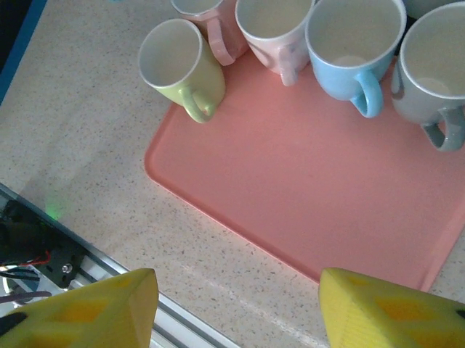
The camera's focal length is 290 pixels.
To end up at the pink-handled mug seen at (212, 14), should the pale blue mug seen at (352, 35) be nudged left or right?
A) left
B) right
A)
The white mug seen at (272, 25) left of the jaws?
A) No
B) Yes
A)
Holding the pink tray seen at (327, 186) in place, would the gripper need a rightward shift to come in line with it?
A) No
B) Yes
B)
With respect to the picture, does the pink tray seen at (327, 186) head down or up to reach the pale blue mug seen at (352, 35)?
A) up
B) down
A)
